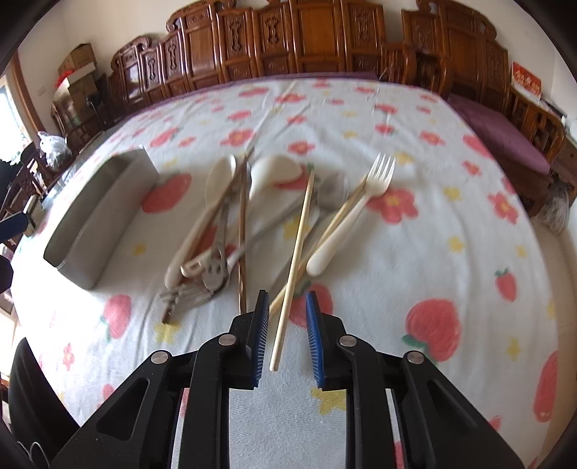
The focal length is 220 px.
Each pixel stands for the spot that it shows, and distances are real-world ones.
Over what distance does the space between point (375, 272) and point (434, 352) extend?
3.06 inches

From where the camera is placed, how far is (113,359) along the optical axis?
0.136 metres

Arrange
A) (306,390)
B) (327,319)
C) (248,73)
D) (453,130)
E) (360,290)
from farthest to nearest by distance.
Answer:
1. (248,73)
2. (453,130)
3. (360,290)
4. (306,390)
5. (327,319)

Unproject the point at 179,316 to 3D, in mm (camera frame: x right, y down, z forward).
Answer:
(-87, 59, 158)

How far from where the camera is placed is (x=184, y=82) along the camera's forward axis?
105.8 centimetres

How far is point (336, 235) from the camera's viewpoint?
17.7 centimetres

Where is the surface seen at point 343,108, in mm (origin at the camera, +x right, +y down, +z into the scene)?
(101, -243, 337)

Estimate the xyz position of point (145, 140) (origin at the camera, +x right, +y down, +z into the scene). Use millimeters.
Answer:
(-336, -245, 407)

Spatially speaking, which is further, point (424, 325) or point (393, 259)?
point (393, 259)

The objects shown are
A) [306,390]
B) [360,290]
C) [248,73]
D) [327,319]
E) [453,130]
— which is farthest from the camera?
[248,73]

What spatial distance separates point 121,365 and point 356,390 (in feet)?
0.646

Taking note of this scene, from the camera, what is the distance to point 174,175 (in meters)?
0.278

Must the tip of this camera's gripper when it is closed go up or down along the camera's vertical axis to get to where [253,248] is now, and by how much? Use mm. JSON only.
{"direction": "up", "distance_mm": 33}

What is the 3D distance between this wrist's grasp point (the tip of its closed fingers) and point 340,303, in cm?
4.2

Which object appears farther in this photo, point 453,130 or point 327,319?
point 453,130

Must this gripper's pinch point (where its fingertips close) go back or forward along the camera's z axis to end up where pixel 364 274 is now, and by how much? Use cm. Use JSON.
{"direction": "forward", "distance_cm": 3.1}

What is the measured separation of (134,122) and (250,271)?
793 millimetres

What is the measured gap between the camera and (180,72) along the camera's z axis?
1005 millimetres

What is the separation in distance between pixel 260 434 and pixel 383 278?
141mm

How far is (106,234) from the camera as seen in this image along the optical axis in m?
0.198

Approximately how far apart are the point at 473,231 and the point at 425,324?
0.117 m

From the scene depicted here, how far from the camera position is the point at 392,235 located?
176mm

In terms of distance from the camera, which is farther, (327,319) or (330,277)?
(330,277)

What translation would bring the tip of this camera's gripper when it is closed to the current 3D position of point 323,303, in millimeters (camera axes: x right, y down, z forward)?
(25, 6, 23)

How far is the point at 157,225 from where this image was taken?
0.223 m

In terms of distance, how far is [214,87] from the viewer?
1.022 metres

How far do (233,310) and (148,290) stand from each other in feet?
0.300
